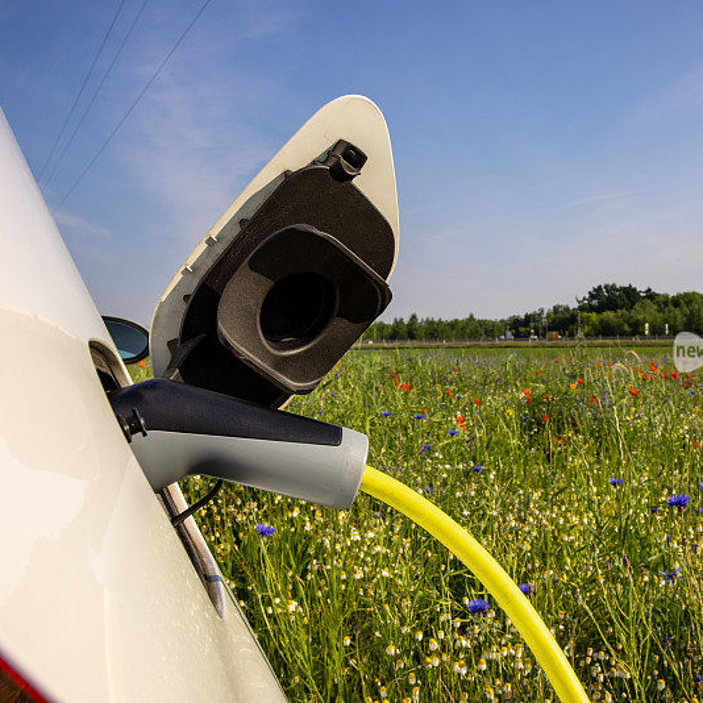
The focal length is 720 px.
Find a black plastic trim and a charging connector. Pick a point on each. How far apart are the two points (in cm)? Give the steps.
Black plastic trim: pixel (212, 416), depth ≈ 47.5 cm
Charging connector: pixel (238, 442), depth ≈ 48.3 cm
Offset in the image plane ≈ 2.4 cm
Depth offset = 48.3 - 47.5 = 0.8 cm
Distance = sqrt(offset in the image plane^2 + depth offset^2) = sqrt(2.4^2 + 0.8^2) = 2.5 cm
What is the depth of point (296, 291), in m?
0.583
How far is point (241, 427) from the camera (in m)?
0.483
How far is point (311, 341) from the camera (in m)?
0.575
